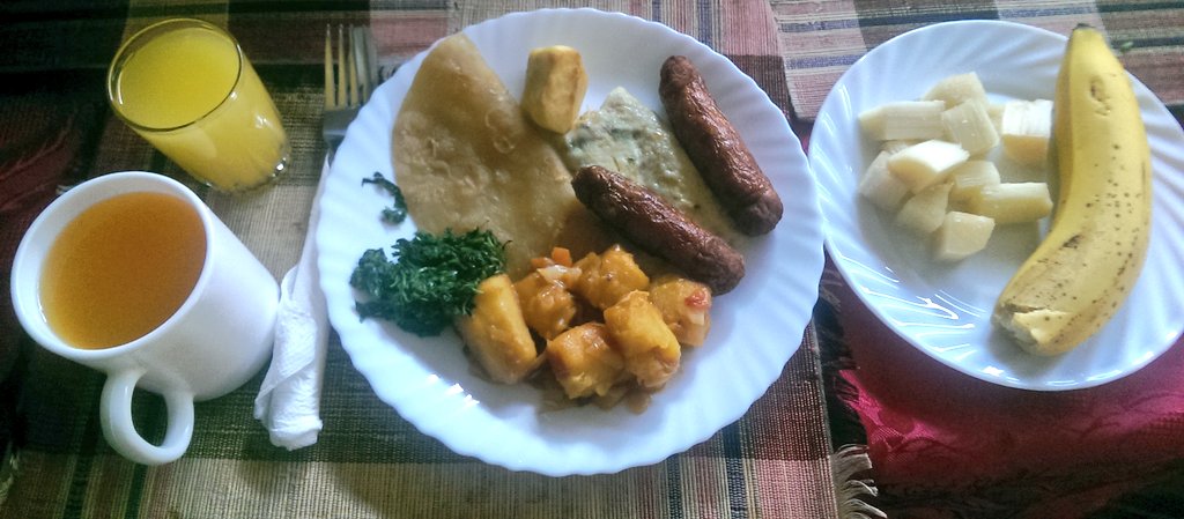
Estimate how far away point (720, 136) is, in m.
0.380
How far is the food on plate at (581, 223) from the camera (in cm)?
36.8
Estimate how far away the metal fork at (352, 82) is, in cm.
40.3
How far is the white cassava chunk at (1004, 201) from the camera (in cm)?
39.4
